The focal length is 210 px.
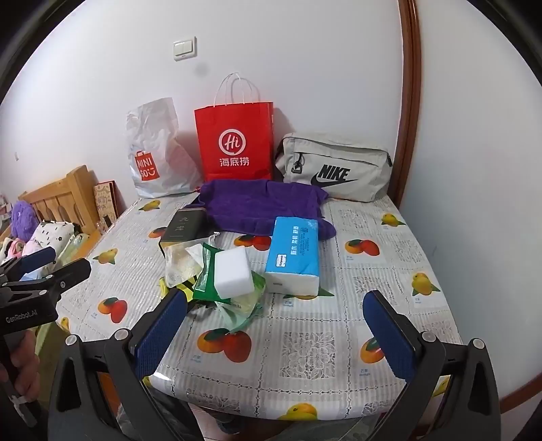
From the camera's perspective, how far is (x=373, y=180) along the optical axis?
1.914 feet

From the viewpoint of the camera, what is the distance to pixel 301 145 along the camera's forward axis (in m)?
0.591

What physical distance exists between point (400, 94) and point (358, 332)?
2.615ft

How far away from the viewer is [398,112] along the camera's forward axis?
0.595 m

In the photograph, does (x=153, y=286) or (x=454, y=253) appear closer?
(x=153, y=286)

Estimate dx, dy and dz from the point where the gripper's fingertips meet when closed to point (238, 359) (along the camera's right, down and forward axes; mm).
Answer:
(-53, 148, 126)

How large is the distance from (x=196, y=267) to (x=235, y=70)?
2.103 ft

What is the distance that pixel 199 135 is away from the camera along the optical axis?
0.580m

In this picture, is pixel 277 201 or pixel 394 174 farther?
pixel 394 174

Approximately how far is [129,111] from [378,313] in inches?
27.94

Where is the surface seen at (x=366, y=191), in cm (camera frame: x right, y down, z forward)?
(28.1, -12.0, 59.5)

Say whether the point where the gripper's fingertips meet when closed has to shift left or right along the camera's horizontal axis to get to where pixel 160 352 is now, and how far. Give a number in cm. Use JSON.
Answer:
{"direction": "left", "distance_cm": 5.2}

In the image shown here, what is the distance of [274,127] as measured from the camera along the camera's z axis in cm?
67.3

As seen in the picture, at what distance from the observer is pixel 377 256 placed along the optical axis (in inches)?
16.48

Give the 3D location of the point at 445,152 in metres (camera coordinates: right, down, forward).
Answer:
(0.518, -0.239, 0.444)

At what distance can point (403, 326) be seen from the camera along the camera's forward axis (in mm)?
69

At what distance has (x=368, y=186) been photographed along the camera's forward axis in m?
0.587

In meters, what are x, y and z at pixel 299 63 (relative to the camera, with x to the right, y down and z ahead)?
(0.080, -0.558, 0.528)

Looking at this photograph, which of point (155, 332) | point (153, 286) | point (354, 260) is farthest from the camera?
point (354, 260)

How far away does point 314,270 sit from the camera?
32.4cm

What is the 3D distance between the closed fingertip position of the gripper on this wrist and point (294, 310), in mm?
218

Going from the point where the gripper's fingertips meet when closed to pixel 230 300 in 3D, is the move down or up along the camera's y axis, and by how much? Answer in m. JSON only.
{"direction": "down", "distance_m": 0.063}

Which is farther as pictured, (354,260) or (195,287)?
(354,260)

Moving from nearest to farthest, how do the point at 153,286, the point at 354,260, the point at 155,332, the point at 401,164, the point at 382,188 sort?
the point at 155,332 < the point at 153,286 < the point at 354,260 < the point at 382,188 < the point at 401,164

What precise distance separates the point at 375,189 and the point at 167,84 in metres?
0.826

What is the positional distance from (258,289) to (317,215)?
27.4 cm

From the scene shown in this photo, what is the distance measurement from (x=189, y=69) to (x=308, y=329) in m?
0.843
